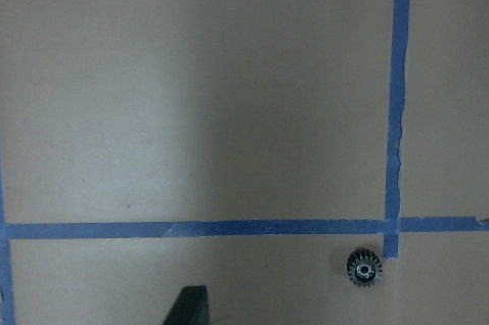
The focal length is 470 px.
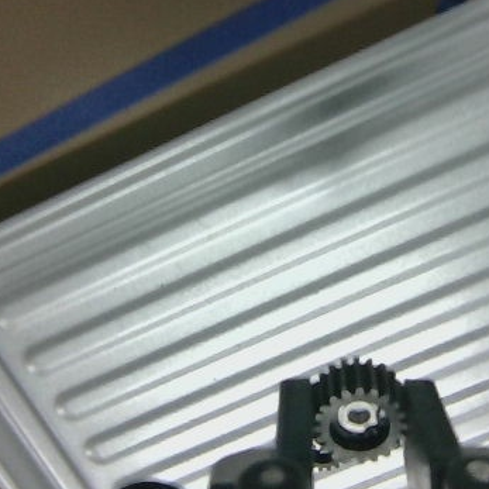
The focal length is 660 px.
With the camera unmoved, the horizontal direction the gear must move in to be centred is left.
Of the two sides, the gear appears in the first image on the right.
